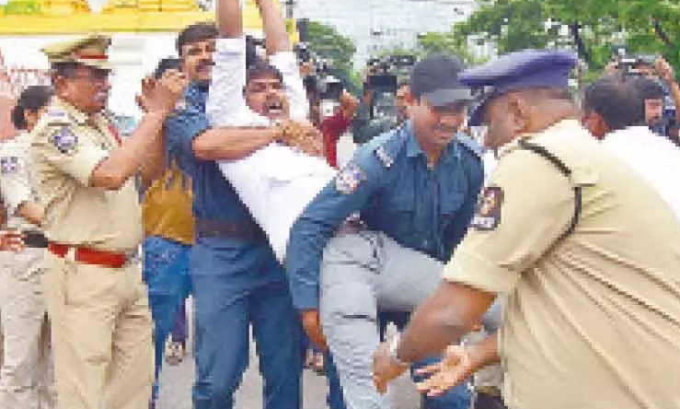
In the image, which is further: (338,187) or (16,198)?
(16,198)

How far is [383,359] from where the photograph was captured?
2272 mm

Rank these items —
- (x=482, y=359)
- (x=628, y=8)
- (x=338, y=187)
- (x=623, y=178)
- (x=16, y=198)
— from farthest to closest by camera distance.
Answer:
(x=628, y=8), (x=16, y=198), (x=338, y=187), (x=482, y=359), (x=623, y=178)

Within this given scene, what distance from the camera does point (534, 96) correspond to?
2.03 metres

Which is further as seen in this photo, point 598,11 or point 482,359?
point 598,11

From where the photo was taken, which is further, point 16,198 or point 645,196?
point 16,198

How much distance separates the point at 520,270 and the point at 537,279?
8cm

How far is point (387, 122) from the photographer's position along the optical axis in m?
5.78

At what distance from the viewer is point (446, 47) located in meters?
58.8

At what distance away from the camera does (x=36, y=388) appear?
4480 millimetres

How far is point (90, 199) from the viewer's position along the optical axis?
3278 millimetres

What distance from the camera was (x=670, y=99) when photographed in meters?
6.16

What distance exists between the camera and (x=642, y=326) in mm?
1783

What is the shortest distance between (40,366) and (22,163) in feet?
3.72

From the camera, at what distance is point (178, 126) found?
129 inches

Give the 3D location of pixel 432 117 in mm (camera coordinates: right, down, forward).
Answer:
(314, -296, 2873)

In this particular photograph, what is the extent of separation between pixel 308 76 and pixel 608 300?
10.3 feet

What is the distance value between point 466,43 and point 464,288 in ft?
150

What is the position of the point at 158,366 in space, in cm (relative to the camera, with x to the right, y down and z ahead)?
(-102, 91, 475)

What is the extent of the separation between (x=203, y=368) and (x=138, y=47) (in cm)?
1262

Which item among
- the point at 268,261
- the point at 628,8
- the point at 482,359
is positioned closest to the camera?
the point at 482,359

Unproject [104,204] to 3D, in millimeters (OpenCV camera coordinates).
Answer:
(-936, -1, 3296)

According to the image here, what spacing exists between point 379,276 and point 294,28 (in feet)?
25.8
